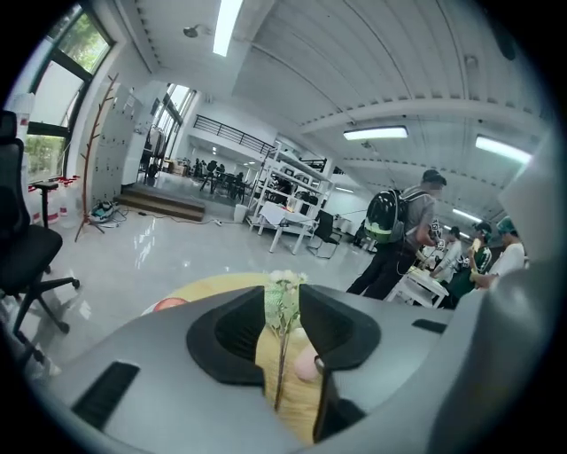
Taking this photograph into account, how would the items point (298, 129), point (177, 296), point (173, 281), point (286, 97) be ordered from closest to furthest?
point (177, 296)
point (173, 281)
point (286, 97)
point (298, 129)

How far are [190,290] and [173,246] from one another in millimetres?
1585

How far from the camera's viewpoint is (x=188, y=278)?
3.557ft

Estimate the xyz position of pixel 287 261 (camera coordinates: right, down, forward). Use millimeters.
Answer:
(91, 654, 2185)

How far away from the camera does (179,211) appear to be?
2.070 m

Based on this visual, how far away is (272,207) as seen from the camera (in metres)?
2.386

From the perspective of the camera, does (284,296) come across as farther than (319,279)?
No

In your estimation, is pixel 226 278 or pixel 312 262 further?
pixel 312 262

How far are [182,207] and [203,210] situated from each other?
417 millimetres

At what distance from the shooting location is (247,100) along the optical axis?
2424 millimetres

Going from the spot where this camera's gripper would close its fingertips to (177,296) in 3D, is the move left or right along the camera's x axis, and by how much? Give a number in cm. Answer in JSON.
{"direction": "left", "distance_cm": 23.2}

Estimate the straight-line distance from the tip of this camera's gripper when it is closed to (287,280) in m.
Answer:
0.206

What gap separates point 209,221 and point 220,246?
0.869 meters

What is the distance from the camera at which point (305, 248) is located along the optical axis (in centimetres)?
302.5

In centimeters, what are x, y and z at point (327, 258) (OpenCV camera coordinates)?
(104.1, 83.6, 292.4)

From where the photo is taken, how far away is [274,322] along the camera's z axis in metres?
0.239

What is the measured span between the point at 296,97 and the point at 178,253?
3.226 metres

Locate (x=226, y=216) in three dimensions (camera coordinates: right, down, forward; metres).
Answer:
(-1.312, -0.127, 3.012)

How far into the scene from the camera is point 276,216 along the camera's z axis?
2.144 meters

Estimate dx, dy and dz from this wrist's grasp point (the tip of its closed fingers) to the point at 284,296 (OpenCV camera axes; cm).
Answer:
(-0.2, 10.1, 14.6)

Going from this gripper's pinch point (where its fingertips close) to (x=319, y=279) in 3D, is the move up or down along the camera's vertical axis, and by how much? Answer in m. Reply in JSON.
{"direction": "down", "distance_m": 0.862}

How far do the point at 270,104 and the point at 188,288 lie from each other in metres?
3.608

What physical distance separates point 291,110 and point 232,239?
118.94 inches

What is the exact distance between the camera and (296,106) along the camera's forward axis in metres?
2.316

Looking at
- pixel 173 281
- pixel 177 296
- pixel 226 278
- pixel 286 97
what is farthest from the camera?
pixel 286 97

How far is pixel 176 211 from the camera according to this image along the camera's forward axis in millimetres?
2035

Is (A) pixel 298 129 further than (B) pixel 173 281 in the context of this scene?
Yes
